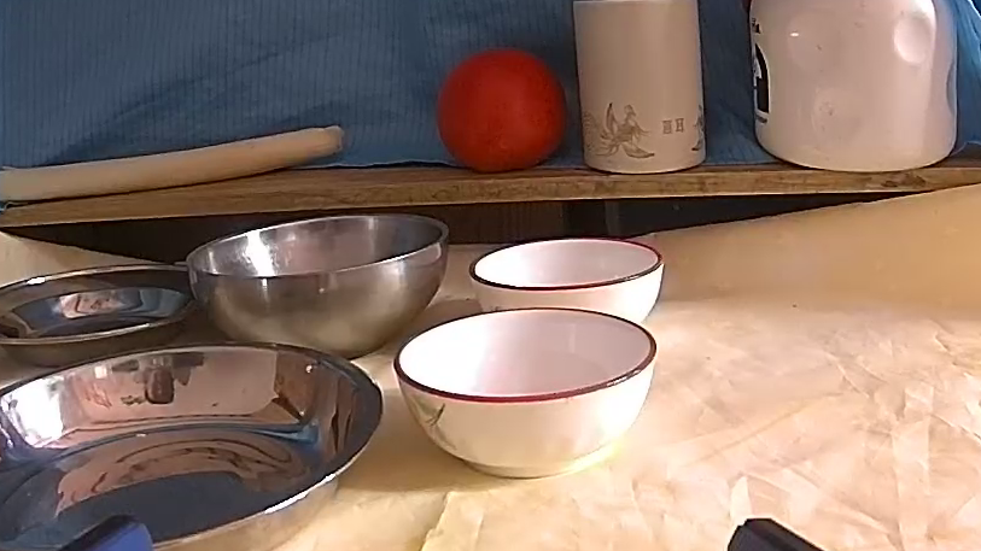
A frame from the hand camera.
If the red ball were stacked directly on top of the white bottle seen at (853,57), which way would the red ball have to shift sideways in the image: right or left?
Right
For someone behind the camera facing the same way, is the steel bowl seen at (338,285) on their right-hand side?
No
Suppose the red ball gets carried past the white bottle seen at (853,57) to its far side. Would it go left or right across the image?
Right
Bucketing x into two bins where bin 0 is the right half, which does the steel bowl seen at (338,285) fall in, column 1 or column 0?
Column 1
